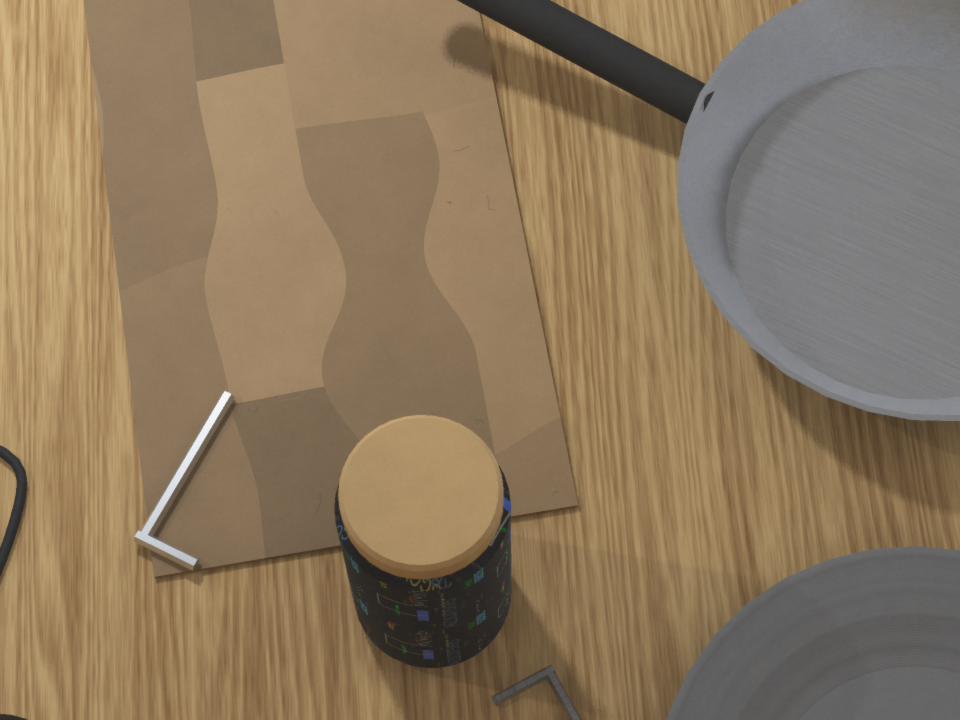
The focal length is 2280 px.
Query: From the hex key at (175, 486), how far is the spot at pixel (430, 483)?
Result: Around 19.8 centimetres
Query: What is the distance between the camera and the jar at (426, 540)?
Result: Around 92.8 centimetres
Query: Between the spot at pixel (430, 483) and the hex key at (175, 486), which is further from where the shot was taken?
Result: The hex key at (175, 486)
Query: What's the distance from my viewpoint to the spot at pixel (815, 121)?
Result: Around 116.6 centimetres
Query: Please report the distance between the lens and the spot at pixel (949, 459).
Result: Around 109.9 centimetres
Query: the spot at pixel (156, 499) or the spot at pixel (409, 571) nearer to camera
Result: The spot at pixel (409, 571)
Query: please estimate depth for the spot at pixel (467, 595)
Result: Around 96.4 centimetres
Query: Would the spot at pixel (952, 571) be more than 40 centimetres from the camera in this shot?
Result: Yes
